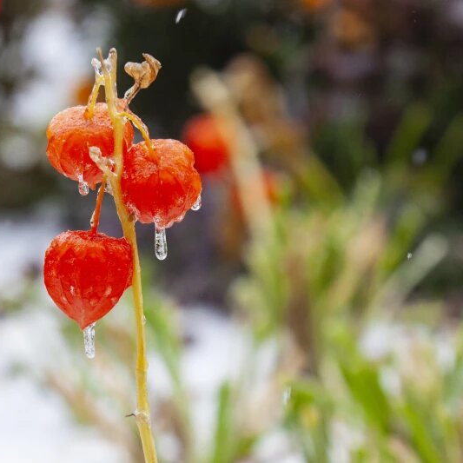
the brown dried sepal at column 142, row 74 z-depth: 584 millimetres
dist the lantern-shaped fruit at column 160, row 186 to the red physalis pod at column 87, row 274: 59 millimetres
the red physalis pod at column 87, row 274 depth (from camera): 581 millimetres
3D distance between the spot at pixel column 103, row 287 and the brown dried sepal at column 142, row 74: 112 millimetres
est. distance the spot at pixel column 72, row 135 to the spot at pixel column 88, row 251: 60 millimetres
sensor-to-lantern-shaped fruit at column 160, row 186 distance: 578 millimetres
